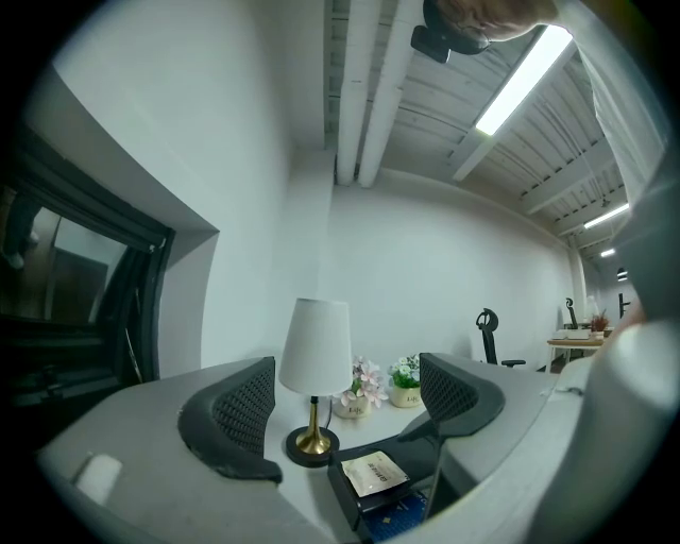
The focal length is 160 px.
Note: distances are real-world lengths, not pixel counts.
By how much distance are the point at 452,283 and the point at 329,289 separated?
1.192 metres

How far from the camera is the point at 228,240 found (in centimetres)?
60.9

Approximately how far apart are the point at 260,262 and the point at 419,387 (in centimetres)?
104.3

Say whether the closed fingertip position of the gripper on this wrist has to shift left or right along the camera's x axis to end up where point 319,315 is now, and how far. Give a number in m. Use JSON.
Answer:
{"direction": "left", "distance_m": 0.049}

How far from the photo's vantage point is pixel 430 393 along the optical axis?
0.211ft

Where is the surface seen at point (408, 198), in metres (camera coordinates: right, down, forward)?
(0.702, -0.797, 1.541)

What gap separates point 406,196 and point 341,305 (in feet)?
5.492

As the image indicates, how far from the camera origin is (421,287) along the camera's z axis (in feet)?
4.532

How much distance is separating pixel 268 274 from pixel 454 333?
1.731m

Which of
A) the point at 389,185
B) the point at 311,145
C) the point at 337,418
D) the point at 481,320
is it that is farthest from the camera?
the point at 389,185

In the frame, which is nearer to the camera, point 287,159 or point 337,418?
point 337,418

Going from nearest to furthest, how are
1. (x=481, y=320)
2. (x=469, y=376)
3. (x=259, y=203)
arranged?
(x=469, y=376) < (x=259, y=203) < (x=481, y=320)

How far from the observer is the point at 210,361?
48.6cm

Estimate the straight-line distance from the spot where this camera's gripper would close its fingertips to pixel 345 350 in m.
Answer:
0.195

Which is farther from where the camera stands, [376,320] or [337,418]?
[376,320]

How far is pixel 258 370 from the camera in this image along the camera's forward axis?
69 mm

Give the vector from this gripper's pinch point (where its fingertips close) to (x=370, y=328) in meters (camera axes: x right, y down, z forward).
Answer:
(0.227, 0.418, 1.186)

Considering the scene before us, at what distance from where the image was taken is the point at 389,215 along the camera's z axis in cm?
149.1

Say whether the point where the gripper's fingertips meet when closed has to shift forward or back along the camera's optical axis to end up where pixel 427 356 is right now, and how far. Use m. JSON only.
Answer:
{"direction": "back", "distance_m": 0.032}

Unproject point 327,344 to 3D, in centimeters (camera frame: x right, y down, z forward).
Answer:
(-2.5, 12.5, 26.4)

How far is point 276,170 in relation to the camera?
39.14 inches

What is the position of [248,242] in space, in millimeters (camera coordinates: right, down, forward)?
(-502, -161, 774)

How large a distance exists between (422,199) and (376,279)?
1.053m

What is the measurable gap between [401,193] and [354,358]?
5.412 ft

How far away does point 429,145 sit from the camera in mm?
1387

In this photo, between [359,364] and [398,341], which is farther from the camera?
[398,341]

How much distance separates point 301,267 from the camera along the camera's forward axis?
1137mm
